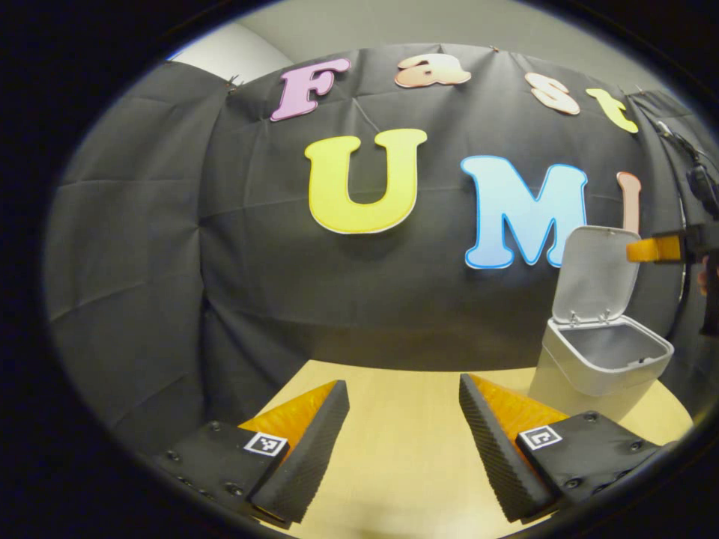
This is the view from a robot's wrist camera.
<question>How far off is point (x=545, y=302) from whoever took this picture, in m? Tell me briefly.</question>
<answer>The distance from the camera to point (x=545, y=302) is 0.512m.</answer>
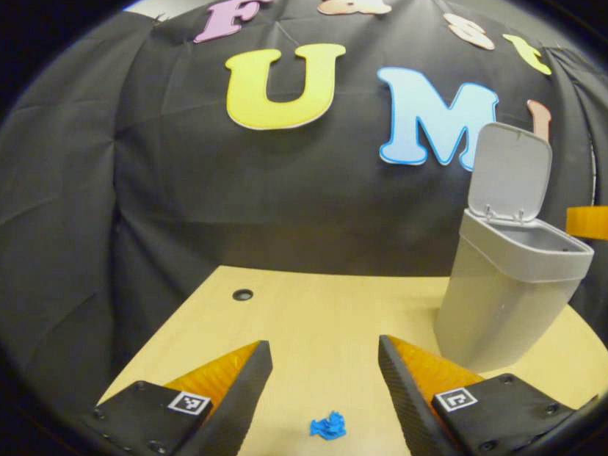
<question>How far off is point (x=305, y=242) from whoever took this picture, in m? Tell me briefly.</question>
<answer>The distance from the camera to point (x=305, y=242) is 0.658m.</answer>
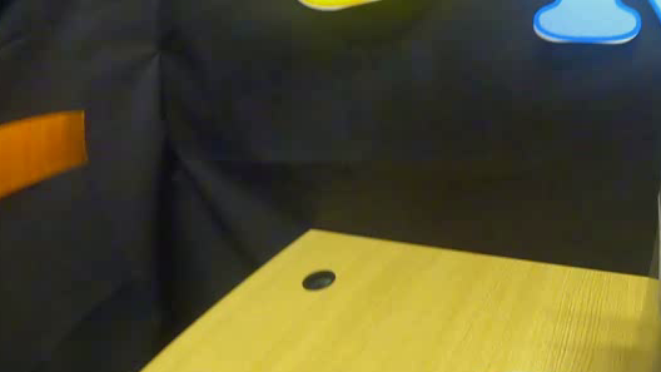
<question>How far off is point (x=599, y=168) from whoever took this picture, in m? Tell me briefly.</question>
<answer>The distance from the camera to point (x=599, y=168) is 0.393m.</answer>
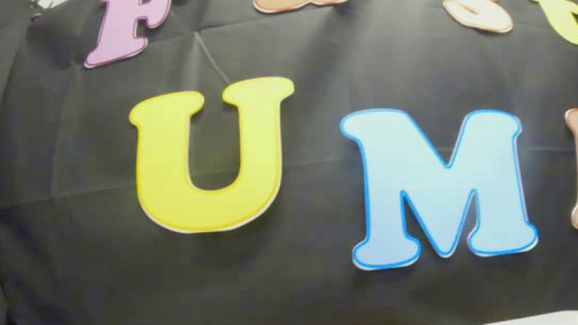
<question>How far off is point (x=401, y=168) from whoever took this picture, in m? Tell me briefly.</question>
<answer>The distance from the camera to point (x=401, y=168) is 0.608m.</answer>
